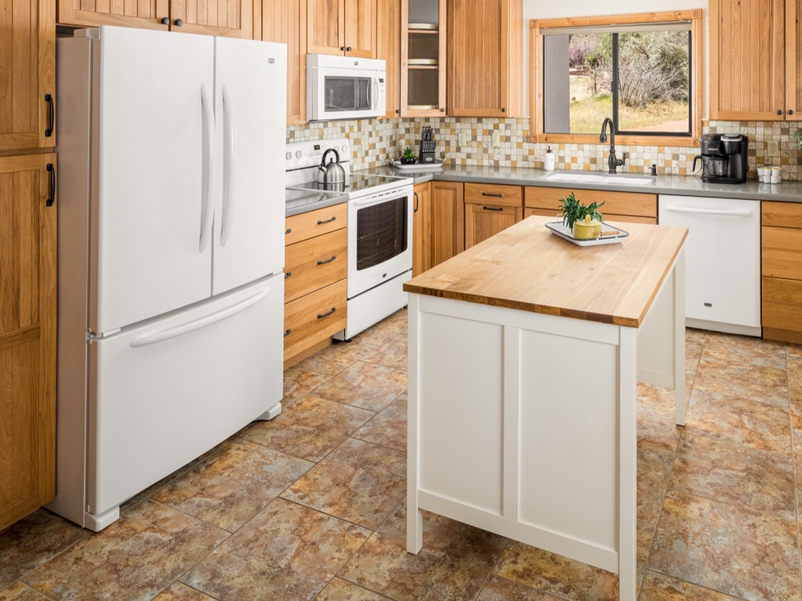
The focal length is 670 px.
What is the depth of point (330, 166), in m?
4.207
